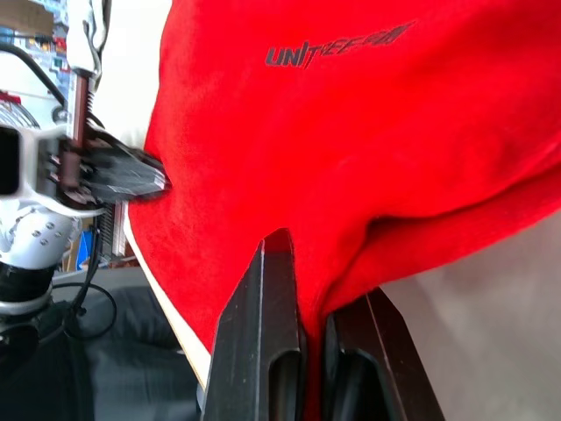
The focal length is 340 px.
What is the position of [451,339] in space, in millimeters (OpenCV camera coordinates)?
(44, 34, 89)

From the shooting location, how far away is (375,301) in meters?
0.065

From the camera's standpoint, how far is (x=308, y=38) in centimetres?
12.7

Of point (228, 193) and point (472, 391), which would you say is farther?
point (228, 193)

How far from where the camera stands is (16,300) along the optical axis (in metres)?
0.313

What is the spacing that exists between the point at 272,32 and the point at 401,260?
0.115 m

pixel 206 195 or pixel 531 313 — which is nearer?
pixel 531 313

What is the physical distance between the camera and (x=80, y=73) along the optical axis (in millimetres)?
204

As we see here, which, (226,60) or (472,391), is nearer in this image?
(472,391)

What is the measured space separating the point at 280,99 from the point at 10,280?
1.010 ft

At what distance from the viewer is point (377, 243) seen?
0.068 metres

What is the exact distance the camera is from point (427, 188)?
0.069 m

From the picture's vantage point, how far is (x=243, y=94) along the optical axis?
15.0 cm

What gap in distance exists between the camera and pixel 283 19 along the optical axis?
139 millimetres

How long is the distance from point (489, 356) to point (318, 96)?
88mm

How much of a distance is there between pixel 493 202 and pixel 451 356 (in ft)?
0.147

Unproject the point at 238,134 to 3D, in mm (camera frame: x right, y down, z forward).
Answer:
(-19, -32, 150)

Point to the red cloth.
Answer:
(369,174)
